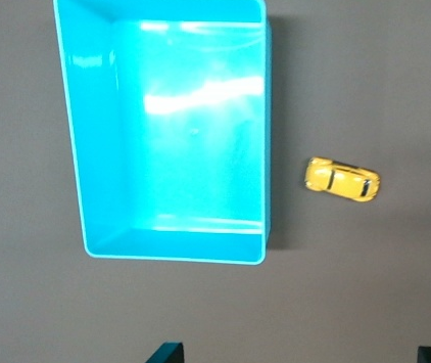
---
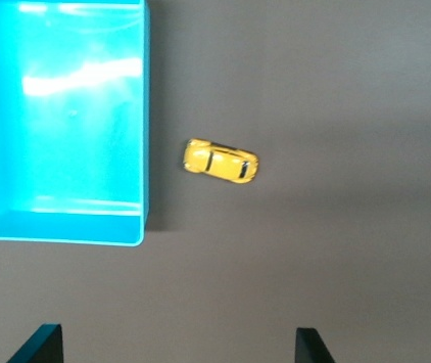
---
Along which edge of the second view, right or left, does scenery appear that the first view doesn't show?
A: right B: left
A
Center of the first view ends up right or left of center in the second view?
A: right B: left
B
